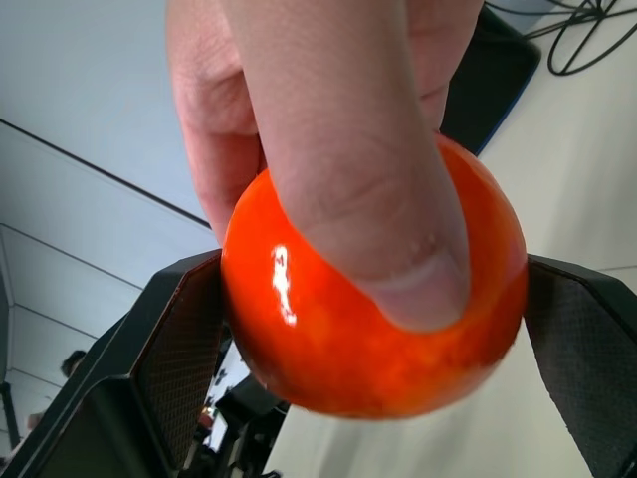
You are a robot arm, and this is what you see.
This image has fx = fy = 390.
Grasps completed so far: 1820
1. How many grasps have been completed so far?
1820 grasps
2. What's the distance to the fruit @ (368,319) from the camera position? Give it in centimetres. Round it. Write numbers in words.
Seven centimetres
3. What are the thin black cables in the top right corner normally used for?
Carrying power or data
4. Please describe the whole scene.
A hand holds a shiny, round orange-red object between two dark gripper jaws, close to the camera. Behind it is a pale, smooth surface with some black cables and a dark flat item near the top right. Light panelled walls and some dark, blurry equipment can be seen on the left.
